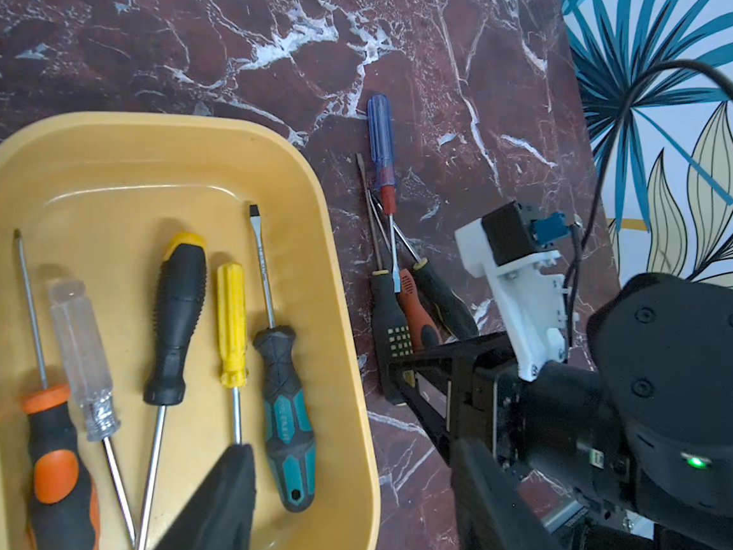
**I'd like the distance from the camera to the yellow-capped screwdriver @ (233, 315). Round it. Write numbers in words.**
Ten inches.

**left or right of the jaws: the long screwdriver @ (63, 506)**
Left.

**find the forward offset of the long screwdriver @ (63, 506) from the fingertips along the gripper's pointing direction
Round it. Write numbers in words.**
Two inches.

**how much to nudge the hand left or right for the yellow-capped screwdriver @ (233, 315)
Round it. Write numbers in words.**
Left by three inches.

